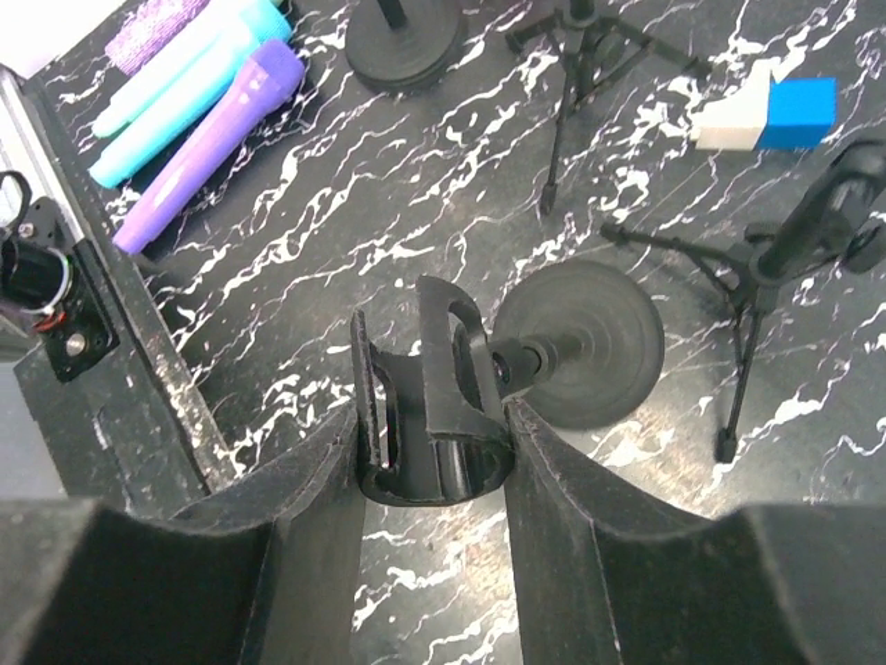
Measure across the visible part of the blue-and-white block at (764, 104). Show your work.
True span ≈ 5.7 cm
Edge pixels: (764, 61), (764, 148)
Span in pixels = 148 − 61 = 87 px
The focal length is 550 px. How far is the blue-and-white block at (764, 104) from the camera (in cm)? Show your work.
Depth = focal length × true span ÷ span in pixels = 550 × 5.7 ÷ 87 = 36.0 cm
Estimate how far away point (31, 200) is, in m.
0.570
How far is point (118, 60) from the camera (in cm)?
53.3
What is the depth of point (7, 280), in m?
0.466
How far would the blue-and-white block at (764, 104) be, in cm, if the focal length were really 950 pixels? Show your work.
Depth = focal length × true span ÷ span in pixels = 950 × 5.7 ÷ 87 = 62.2 cm
